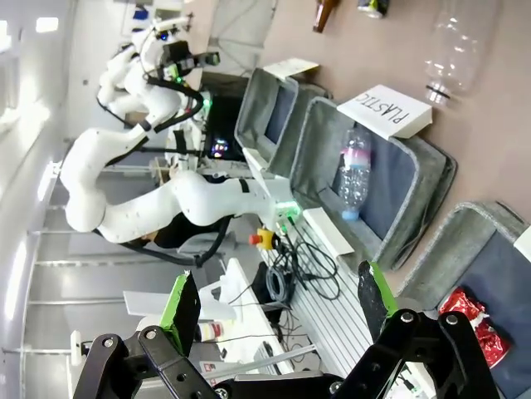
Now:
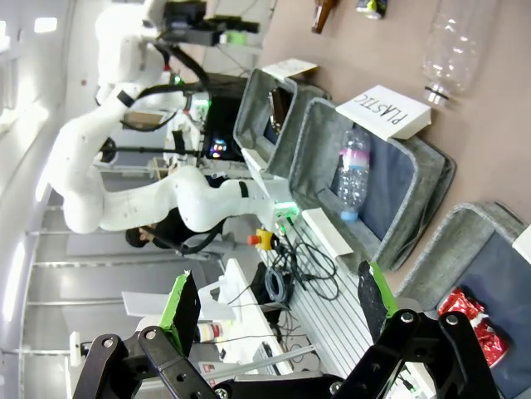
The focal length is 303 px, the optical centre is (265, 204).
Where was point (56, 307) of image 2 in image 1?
[57, 307]
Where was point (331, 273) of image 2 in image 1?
[332, 273]
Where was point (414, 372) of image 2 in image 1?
[415, 372]
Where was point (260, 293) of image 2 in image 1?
[260, 293]
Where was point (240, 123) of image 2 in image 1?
[241, 122]
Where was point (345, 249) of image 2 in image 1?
[346, 249]
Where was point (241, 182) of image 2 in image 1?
[242, 181]
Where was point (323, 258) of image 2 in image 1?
[324, 257]
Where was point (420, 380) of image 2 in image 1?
[420, 380]
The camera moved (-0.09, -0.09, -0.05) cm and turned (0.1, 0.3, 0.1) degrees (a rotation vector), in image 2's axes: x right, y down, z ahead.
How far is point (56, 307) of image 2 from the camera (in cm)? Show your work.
In image 1: (57, 307)
Lens distortion: too large to triangulate
Depth ≈ 260.6 cm
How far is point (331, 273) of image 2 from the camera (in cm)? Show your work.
In image 1: (332, 273)
Lens distortion: small
Corrected for the turn = (332, 273) rotated by (-0.1, -0.3, -0.1) degrees = (330, 273)
Parallax in x = 330 - 331 = -1 px, too small to triangulate
Depth ≈ 87.2 cm
